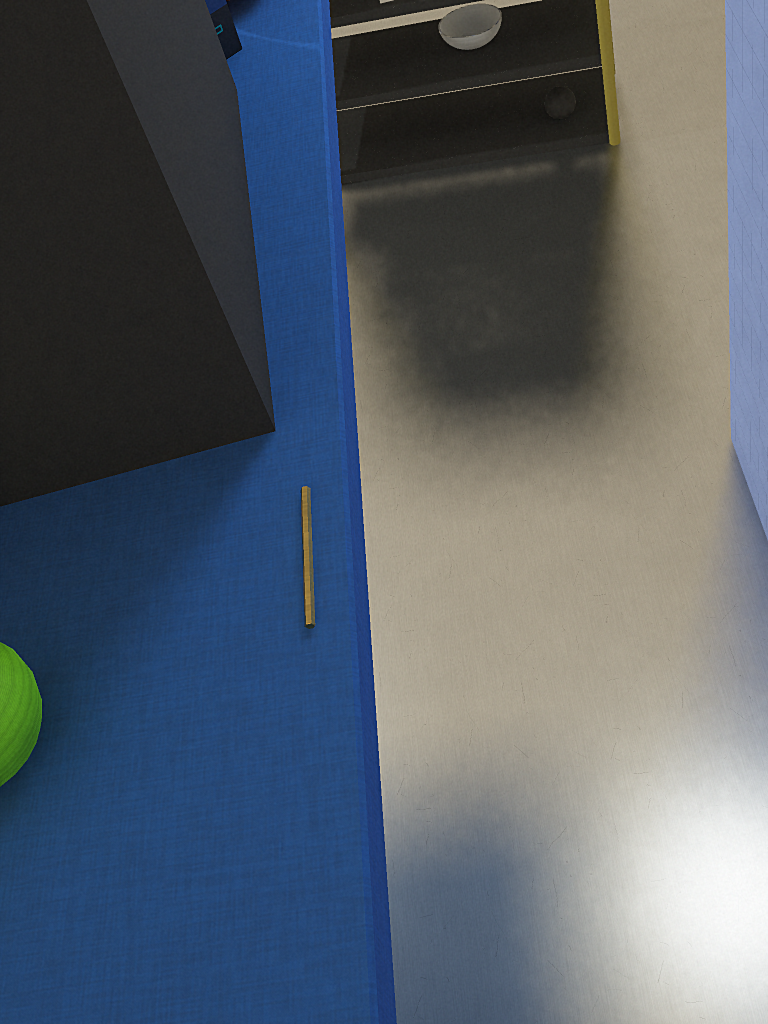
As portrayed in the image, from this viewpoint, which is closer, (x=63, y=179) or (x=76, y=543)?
(x=63, y=179)

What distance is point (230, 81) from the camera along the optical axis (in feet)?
2.244

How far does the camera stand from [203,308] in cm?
45.4

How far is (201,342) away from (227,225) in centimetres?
8.6

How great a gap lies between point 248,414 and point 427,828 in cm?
95.8

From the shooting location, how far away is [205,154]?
1.694 ft

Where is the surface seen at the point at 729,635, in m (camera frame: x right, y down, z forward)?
(0.422, 0.151, 1.426)

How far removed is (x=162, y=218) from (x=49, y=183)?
0.133 ft

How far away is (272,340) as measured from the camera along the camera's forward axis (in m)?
0.547

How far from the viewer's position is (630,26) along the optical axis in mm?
2360

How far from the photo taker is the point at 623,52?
2.305 meters

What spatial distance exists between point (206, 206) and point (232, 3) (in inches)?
14.55

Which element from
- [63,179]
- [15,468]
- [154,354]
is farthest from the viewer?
[15,468]

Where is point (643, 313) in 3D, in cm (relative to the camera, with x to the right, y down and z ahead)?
(40.4, -30.9, 182.1)

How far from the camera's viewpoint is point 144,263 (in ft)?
1.427

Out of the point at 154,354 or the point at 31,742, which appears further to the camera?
the point at 154,354

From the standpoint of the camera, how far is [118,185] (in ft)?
1.344

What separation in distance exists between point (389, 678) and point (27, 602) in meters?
1.051

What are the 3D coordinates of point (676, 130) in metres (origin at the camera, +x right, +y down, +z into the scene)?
(0.526, -0.686, 2.102)

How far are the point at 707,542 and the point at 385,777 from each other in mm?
516

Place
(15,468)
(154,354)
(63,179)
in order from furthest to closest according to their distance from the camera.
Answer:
(15,468) → (154,354) → (63,179)

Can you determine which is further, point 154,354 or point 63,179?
point 154,354

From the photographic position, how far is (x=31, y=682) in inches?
16.21
